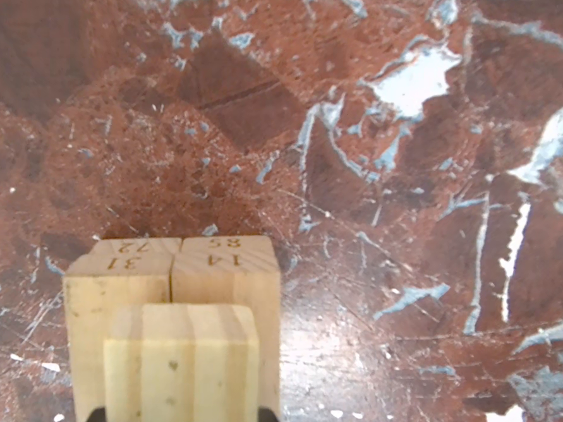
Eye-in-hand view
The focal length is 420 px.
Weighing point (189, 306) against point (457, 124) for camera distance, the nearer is point (189, 306).
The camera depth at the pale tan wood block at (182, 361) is 7.8 cm.
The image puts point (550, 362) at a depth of 14.7 cm.
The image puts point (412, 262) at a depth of 13.3 cm.
